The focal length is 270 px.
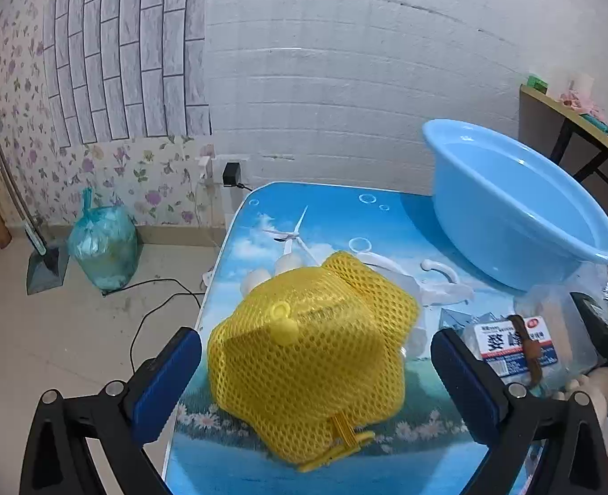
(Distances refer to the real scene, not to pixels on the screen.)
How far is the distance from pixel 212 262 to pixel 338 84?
0.710 meters

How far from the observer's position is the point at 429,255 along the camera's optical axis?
209 mm

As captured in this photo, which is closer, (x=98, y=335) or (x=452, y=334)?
(x=452, y=334)

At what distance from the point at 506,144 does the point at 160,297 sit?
0.977m

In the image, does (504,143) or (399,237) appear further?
(504,143)

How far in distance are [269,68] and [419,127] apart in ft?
1.407

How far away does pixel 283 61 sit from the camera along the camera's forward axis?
563 mm

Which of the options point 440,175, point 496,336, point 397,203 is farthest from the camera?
point 397,203

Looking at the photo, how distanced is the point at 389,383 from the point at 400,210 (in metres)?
0.191

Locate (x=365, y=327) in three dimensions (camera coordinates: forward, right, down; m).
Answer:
(0.095, 0.022, 0.029)

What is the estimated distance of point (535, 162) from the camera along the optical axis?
23.9cm

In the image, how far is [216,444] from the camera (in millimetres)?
104

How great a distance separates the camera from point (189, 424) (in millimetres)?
110

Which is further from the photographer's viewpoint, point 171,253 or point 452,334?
point 171,253

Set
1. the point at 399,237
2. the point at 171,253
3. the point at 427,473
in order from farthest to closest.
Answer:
the point at 171,253 → the point at 399,237 → the point at 427,473

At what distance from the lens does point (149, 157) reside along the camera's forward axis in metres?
0.758

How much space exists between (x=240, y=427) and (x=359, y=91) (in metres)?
0.713

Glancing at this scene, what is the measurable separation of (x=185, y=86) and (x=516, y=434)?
839 millimetres

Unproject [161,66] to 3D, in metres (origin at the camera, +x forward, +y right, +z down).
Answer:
(0.559, -0.399, -0.497)

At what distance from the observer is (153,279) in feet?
2.865

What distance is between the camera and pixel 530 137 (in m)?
0.594

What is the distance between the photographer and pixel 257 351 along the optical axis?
0.313ft

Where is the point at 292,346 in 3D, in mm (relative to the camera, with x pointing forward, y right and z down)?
(92, -4, 34)
